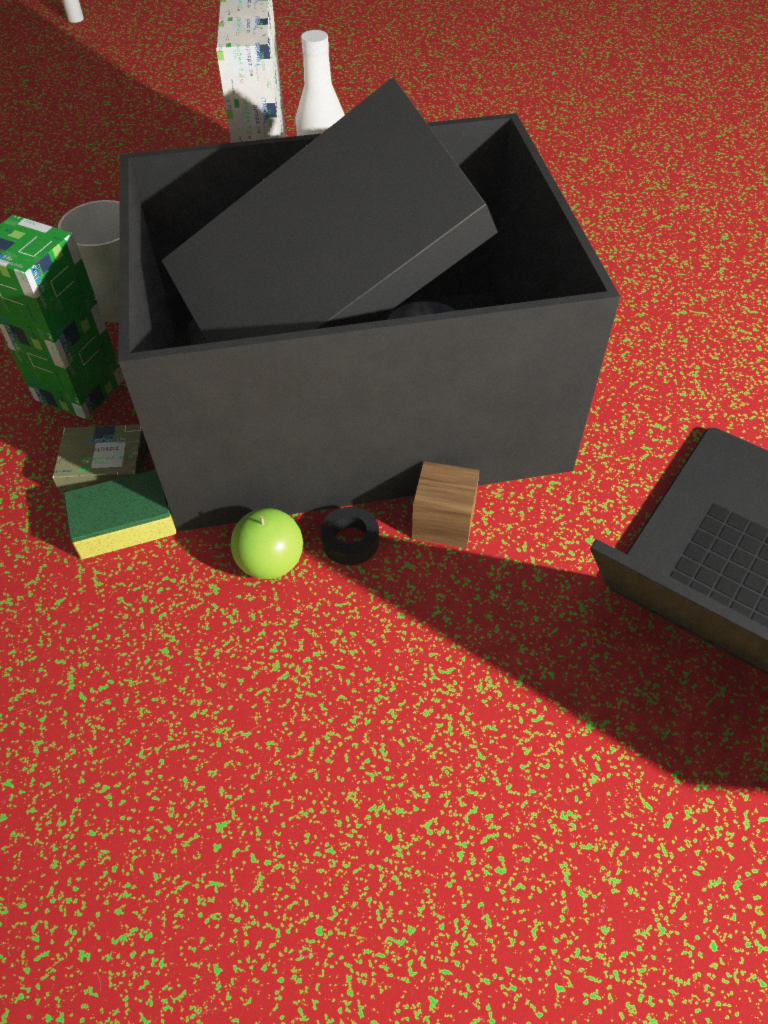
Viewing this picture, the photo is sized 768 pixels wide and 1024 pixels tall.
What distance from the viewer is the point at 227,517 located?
31.52 inches

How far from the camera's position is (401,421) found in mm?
740

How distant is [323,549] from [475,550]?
145mm

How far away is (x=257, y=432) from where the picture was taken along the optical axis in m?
0.72

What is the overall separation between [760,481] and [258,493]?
49.3 cm

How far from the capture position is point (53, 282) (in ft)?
2.56

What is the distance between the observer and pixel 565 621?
2.431ft

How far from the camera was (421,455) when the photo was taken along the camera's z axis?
2.566 ft

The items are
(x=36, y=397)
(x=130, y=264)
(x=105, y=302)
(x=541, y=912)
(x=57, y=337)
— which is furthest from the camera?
(x=105, y=302)

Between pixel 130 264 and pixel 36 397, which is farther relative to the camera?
pixel 36 397

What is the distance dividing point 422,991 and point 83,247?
79.1 cm

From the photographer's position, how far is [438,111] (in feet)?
4.23

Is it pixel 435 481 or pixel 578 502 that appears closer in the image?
pixel 435 481

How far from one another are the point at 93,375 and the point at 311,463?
0.29 metres

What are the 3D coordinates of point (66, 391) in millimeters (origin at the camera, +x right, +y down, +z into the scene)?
(-333, -126, 869)

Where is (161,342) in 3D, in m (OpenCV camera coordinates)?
(-0.225, -0.171, 0.837)

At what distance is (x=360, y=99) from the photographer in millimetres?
1314
